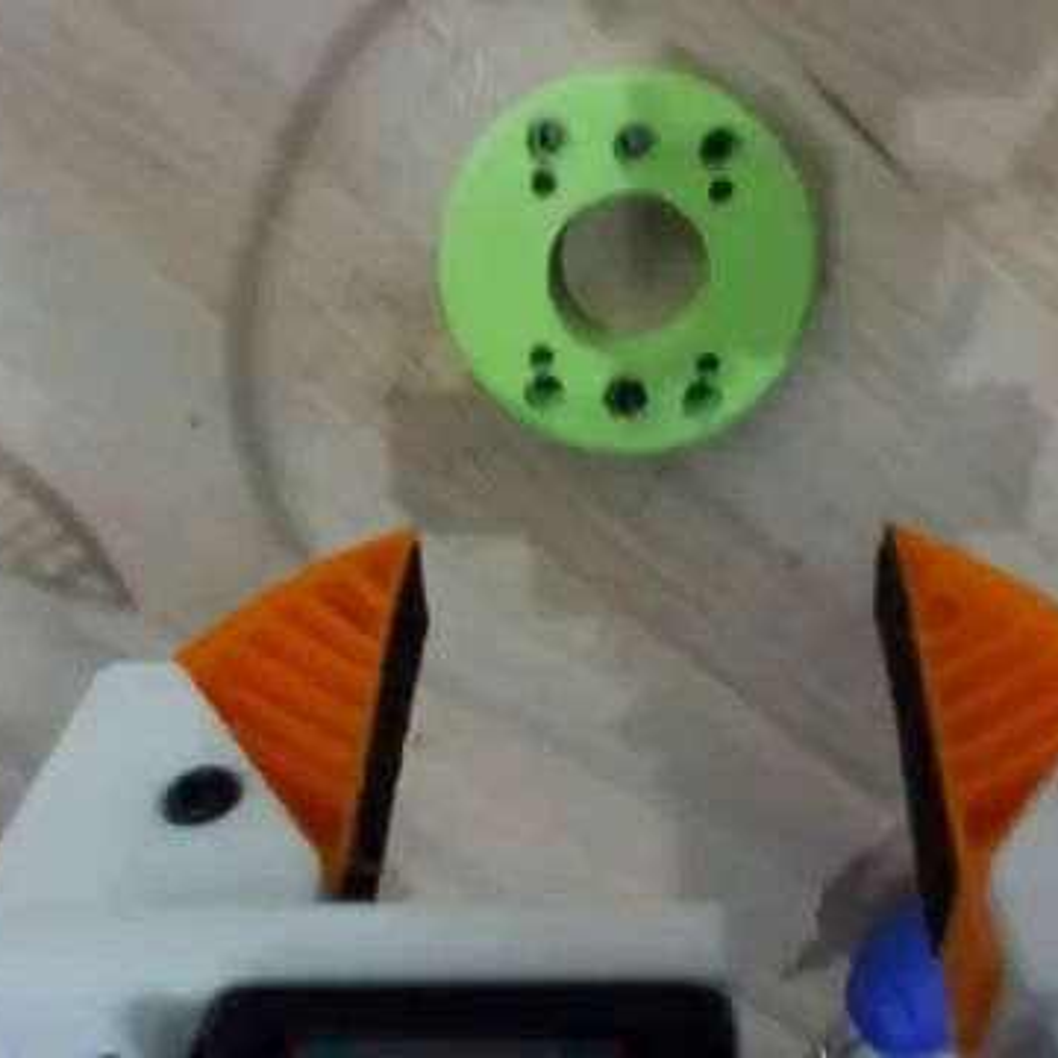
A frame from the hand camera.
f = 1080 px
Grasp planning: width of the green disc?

8.6 cm

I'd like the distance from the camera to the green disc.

24.0 cm

